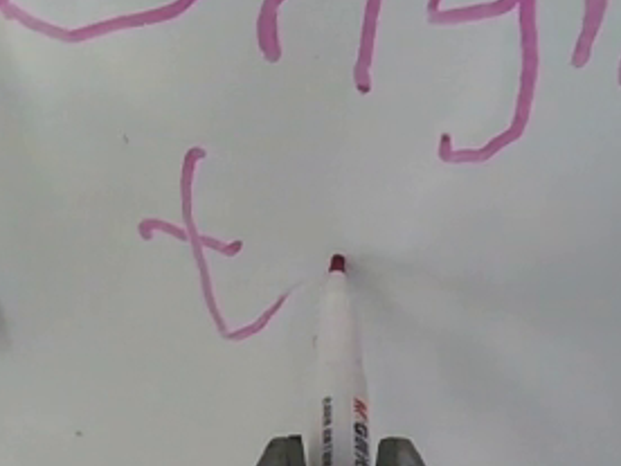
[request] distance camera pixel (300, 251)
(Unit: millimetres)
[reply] Looks like 198 mm.
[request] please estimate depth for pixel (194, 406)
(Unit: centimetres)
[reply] It's roughly 22.5 cm from the lens.
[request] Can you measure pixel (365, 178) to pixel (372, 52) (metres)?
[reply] Somewhere around 0.024 m.
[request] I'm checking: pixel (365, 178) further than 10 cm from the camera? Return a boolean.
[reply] true
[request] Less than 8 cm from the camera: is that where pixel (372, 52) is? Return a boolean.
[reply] false
